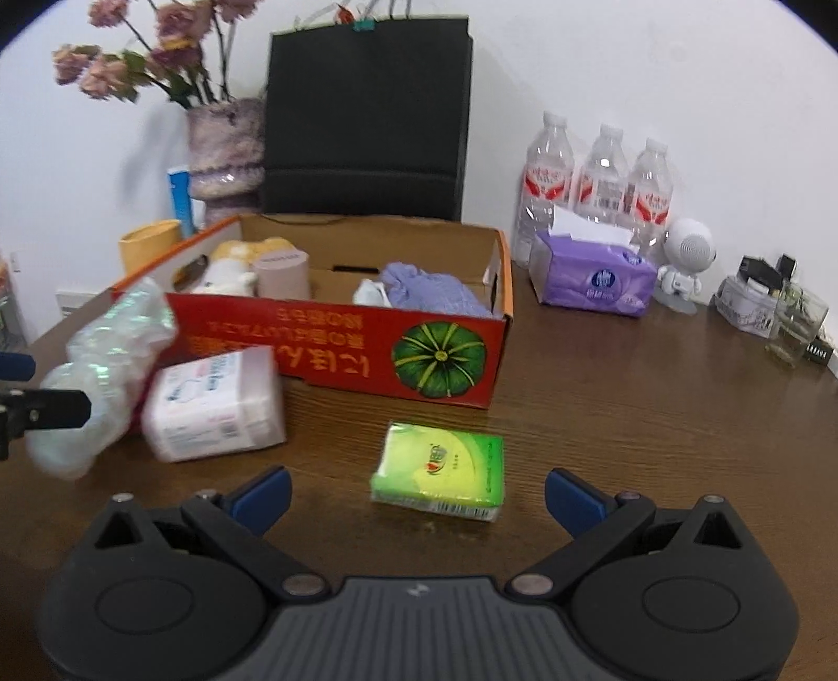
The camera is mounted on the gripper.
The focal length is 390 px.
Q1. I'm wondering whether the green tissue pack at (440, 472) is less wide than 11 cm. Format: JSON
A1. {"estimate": true}

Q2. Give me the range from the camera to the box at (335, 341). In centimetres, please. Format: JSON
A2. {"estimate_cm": 24.6}

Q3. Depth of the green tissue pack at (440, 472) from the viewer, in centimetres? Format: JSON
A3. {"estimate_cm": 19.4}

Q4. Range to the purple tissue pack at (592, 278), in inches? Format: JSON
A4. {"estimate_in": 15.2}

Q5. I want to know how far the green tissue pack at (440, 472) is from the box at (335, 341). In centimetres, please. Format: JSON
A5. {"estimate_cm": 10.9}

